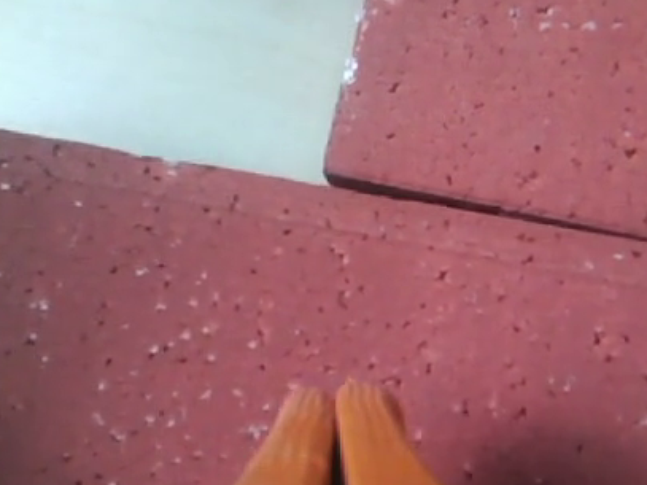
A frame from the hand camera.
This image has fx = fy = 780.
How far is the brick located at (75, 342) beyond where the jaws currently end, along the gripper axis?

~4.4 cm

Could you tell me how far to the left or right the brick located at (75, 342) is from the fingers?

left by 5.4 cm

